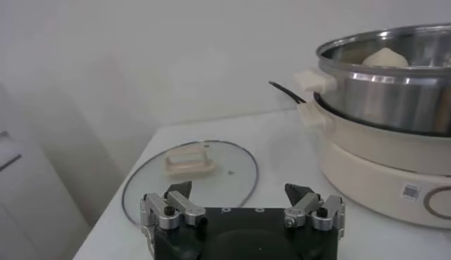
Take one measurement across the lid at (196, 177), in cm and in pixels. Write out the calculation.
Actual size ~ 28.4 cm
Endpoints: (123, 191), (257, 166)
Apparent size = sqrt((257 - 123)**2 + (191 - 166)**2) = 136 px
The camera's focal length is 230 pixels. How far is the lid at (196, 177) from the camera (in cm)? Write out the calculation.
Depth = focal length * actual size / apparent size = 230 * 28.4 / 136 = 48.0 cm
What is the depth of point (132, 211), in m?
0.425
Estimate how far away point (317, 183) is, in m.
0.417
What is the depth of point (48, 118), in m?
0.737
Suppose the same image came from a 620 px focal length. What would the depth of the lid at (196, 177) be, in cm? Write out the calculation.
Depth = focal length * actual size / apparent size = 620 * 28.4 / 136 = 129.5 cm
